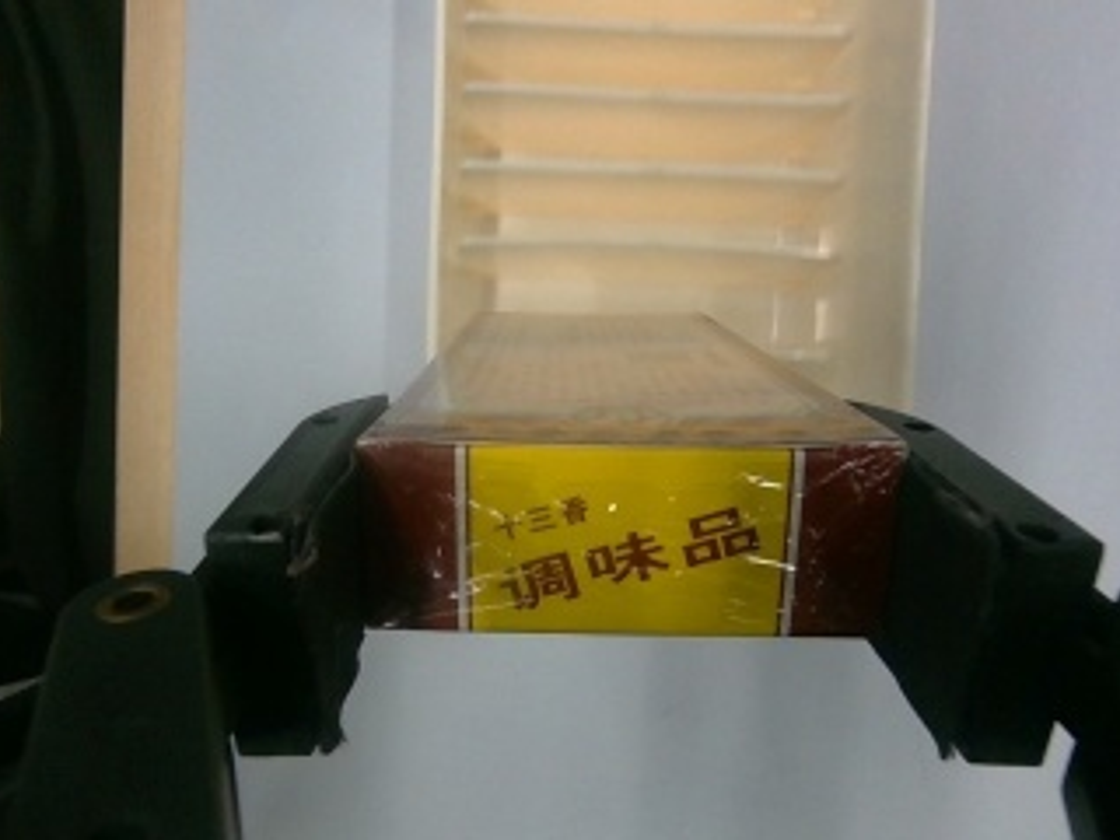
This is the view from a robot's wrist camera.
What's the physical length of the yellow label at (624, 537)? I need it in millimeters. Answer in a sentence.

In the real world, the longest dimension of the yellow label at (624, 537) is about 34 millimeters.

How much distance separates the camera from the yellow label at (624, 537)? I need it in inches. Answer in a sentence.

Seen from the camera, the yellow label at (624, 537) lies at a depth of 3.2 inches.

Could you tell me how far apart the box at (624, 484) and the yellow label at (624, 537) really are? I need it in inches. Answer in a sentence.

The box at (624, 484) and the yellow label at (624, 537) are 0.2 inches apart.

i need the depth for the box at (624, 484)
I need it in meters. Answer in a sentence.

The box at (624, 484) lies at roughly 0.080 meters from the camera.

